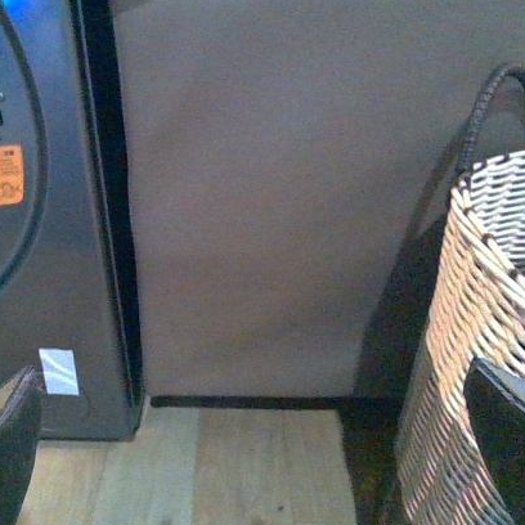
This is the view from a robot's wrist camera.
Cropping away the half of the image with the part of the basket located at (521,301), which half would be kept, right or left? Left
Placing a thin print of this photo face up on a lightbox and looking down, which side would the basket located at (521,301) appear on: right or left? Right
